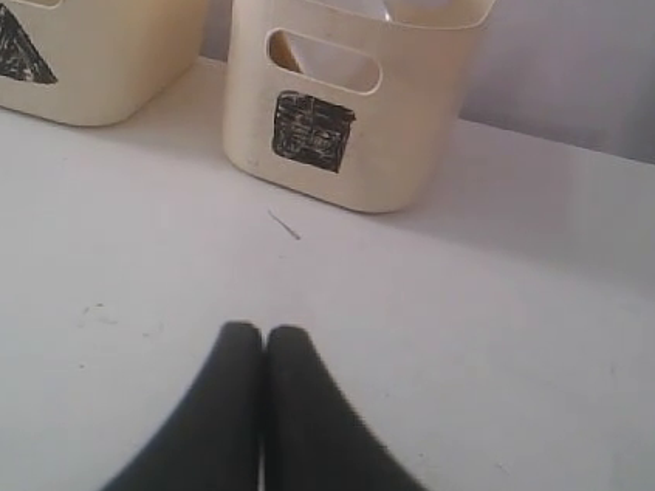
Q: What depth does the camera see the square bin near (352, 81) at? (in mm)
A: around 510 mm
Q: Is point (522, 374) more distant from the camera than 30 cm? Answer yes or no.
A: yes
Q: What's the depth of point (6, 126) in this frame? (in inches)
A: around 22.7 in
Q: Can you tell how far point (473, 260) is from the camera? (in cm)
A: around 53.4 cm
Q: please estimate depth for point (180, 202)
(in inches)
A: around 20.9 in
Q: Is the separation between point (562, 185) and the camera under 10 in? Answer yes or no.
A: no
